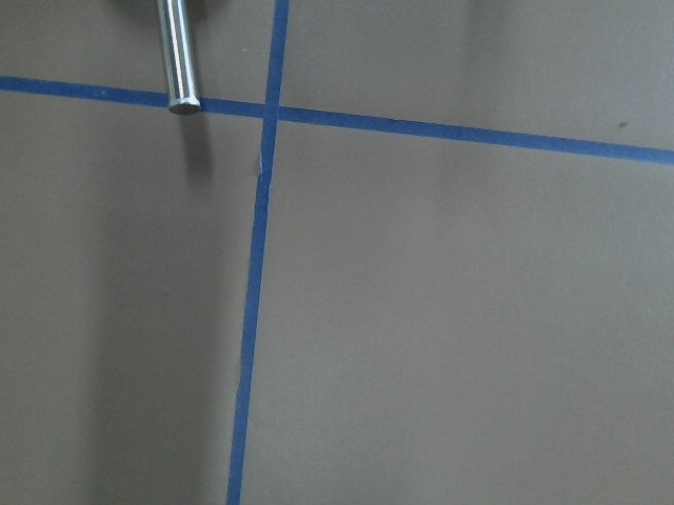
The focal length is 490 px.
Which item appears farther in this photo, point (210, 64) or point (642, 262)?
point (642, 262)

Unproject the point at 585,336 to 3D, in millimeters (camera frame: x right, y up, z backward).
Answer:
(186, -64, -368)

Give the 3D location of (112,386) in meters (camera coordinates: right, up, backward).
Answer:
(-0.163, -0.098, -0.352)

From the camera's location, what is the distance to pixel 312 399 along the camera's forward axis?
359mm

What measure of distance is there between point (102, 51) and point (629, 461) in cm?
49.5

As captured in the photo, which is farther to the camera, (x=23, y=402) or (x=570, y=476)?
(x=570, y=476)

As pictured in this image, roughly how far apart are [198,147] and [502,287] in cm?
24.5

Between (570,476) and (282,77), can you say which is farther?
(570,476)

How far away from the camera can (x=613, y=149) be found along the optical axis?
36.2 centimetres

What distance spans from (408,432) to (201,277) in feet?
0.628

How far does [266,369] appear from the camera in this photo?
35.7 cm

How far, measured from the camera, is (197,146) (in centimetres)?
34.7

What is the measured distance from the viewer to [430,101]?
354 millimetres

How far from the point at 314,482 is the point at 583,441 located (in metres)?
0.207

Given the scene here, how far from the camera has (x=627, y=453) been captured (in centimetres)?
37.3

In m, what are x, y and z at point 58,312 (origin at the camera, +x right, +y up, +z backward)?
(-0.200, -0.044, -0.347)

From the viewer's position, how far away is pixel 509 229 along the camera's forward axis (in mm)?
361

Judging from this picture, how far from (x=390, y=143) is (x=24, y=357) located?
11.98 inches

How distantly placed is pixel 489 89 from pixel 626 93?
0.341ft

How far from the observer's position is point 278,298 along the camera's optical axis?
35.5 centimetres

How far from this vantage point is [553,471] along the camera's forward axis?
1.218ft
